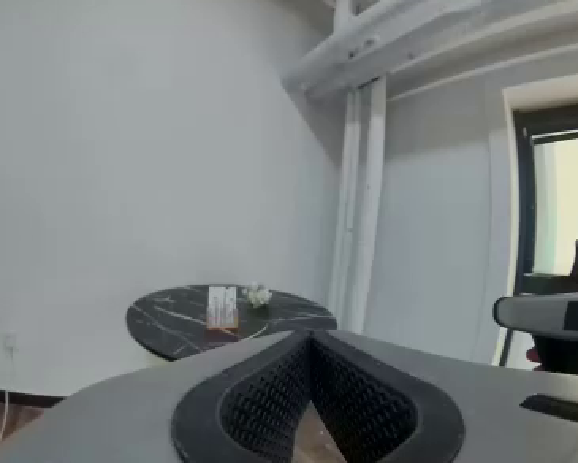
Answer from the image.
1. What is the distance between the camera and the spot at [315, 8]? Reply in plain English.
The distance from the camera to the spot at [315, 8] is 1.47 meters.
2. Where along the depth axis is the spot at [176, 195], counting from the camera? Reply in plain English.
Seen from the camera, the spot at [176, 195] lies at a depth of 1.12 meters.
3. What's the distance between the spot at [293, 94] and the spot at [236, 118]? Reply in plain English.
The distance of the spot at [293, 94] from the spot at [236, 118] is about 0.46 meters.
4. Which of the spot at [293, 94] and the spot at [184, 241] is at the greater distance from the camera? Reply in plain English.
Comparing the spot at [293, 94] with the spot at [184, 241], the object at greater depth is the spot at [293, 94].
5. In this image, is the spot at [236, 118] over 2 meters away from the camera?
no
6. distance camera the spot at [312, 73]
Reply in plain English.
The range from the camera to the spot at [312, 73] is 1.24 meters.
